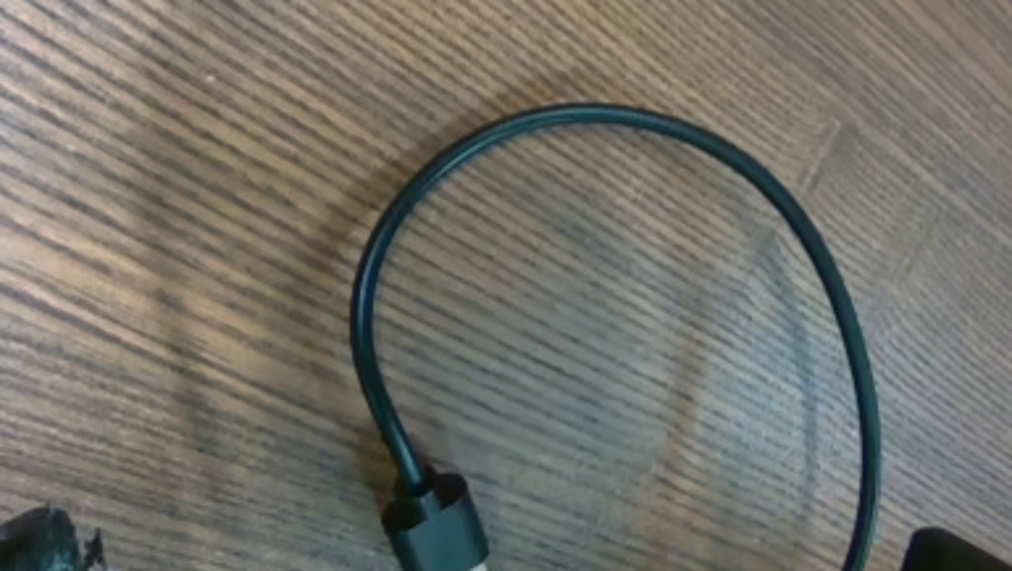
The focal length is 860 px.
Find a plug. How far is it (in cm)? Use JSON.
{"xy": [432, 522], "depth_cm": 14.1}
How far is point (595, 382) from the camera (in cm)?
16.1
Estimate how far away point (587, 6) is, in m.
0.145
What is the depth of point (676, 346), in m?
0.167
